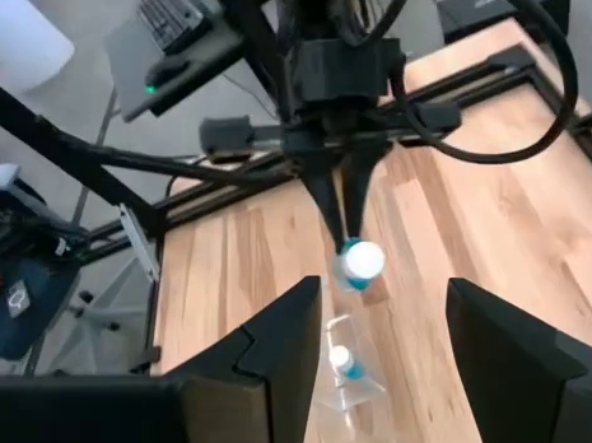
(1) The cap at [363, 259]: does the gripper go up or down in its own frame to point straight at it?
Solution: Down.
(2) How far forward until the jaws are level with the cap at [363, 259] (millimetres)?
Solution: 125 millimetres.
